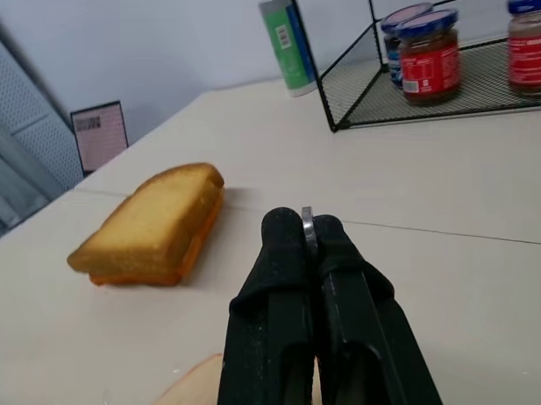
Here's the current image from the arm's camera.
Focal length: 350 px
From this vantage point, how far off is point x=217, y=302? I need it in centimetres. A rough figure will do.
approximately 25 cm
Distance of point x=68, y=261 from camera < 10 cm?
no
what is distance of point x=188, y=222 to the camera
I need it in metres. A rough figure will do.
approximately 0.29 m
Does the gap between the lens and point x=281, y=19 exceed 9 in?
yes
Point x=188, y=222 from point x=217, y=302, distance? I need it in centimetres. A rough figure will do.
approximately 7 cm
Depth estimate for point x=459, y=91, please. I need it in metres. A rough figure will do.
approximately 0.37 m
